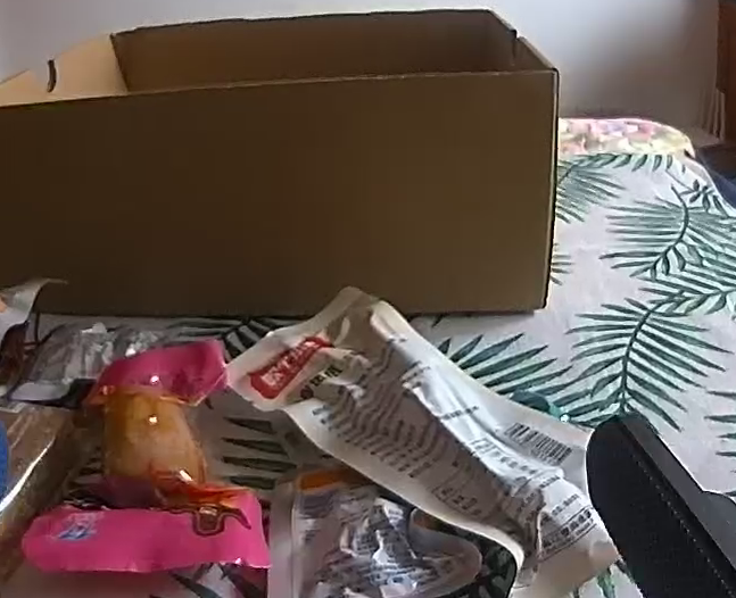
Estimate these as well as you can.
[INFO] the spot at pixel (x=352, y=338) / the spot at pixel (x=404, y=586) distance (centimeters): 12.1
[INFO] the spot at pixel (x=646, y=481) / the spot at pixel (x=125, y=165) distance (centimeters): 28.6
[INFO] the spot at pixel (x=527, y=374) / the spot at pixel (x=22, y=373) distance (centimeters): 23.7
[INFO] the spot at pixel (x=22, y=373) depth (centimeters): 30.8
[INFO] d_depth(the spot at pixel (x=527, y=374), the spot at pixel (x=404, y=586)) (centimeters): 11.2
